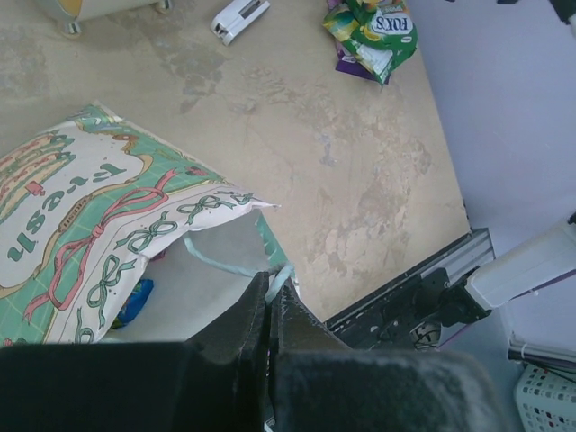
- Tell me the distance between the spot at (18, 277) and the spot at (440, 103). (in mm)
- 853mm
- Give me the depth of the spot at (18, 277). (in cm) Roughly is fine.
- 22cm
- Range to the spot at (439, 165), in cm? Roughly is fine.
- 77cm
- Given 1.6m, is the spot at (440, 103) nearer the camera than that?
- Yes
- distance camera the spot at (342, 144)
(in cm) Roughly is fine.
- 62cm
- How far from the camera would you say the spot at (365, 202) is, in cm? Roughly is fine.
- 64cm
